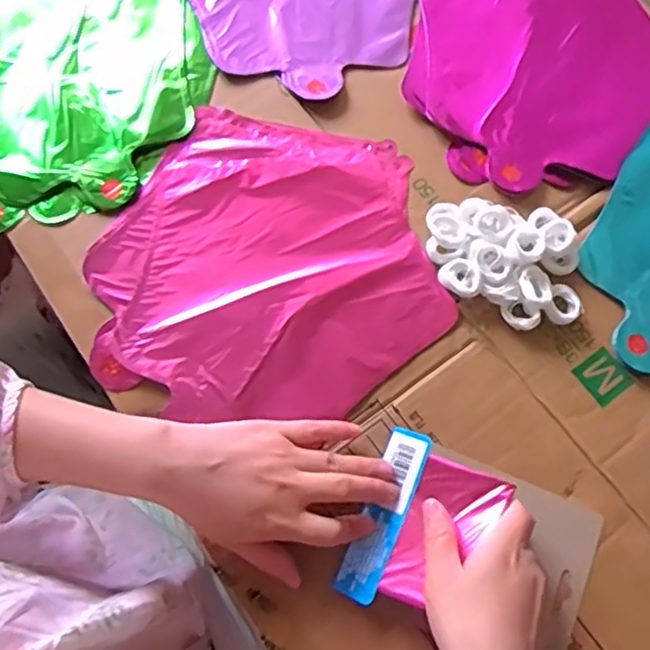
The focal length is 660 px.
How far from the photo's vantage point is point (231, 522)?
40.1 centimetres

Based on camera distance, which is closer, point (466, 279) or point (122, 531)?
point (466, 279)

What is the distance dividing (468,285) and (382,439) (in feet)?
0.42

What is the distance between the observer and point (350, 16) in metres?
0.58

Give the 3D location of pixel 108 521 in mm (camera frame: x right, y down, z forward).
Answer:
(-189, 172, 574)

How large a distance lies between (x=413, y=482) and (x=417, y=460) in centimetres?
1.5

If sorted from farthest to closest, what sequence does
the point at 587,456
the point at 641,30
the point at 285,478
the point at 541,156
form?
the point at 641,30
the point at 541,156
the point at 587,456
the point at 285,478

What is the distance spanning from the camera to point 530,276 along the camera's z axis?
0.47 m

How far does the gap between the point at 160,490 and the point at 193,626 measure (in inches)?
6.63

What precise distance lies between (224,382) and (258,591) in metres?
0.14

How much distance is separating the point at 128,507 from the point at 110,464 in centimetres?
20.1

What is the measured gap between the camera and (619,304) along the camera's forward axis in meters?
0.49

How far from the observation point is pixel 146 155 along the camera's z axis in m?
0.52

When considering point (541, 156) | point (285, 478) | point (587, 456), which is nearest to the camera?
point (285, 478)

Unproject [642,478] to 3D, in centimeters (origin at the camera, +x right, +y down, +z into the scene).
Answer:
(21.9, 10.6, 45.3)

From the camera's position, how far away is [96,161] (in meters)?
0.51

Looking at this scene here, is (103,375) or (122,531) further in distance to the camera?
(122,531)

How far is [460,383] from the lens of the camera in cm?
47.1

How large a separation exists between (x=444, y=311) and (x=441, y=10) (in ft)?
0.93

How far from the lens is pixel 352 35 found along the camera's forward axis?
56.4 cm

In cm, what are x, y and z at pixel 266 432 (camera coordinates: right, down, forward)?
(-3.8, 7.0, 42.9)

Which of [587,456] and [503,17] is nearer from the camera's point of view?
[587,456]

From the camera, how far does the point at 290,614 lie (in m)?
0.43
